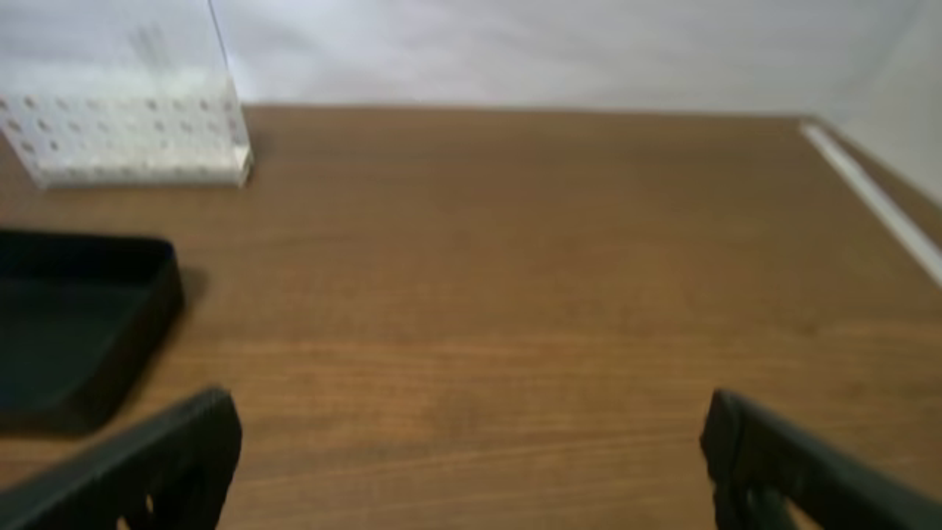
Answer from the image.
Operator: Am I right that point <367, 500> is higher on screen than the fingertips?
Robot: no
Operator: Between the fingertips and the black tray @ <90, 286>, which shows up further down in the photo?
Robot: the fingertips
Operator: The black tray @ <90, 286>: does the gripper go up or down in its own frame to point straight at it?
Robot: down
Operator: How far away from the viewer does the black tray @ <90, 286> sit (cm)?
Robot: 34.4 cm
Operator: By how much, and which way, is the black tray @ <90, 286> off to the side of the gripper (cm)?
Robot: left by 27.7 cm
